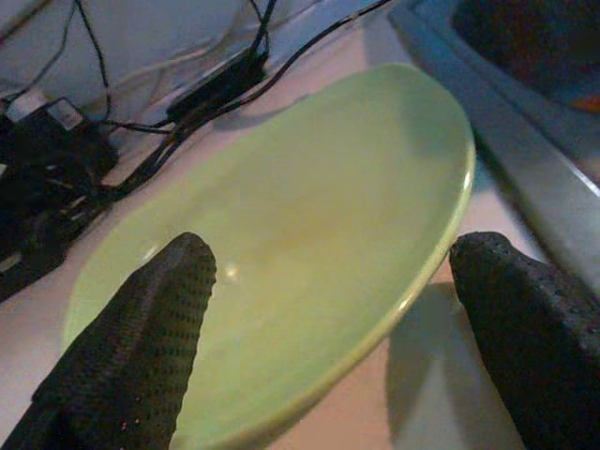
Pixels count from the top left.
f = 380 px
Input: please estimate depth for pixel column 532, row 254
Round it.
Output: Close to 11 centimetres.
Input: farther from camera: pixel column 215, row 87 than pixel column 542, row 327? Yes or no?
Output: Yes
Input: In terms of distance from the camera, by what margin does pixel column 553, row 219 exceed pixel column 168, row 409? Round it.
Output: Estimated 5 centimetres.
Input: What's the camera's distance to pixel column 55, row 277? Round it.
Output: About 34 centimetres from the camera.
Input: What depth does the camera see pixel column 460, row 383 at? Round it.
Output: The camera is 10 centimetres from pixel column 460, row 383.
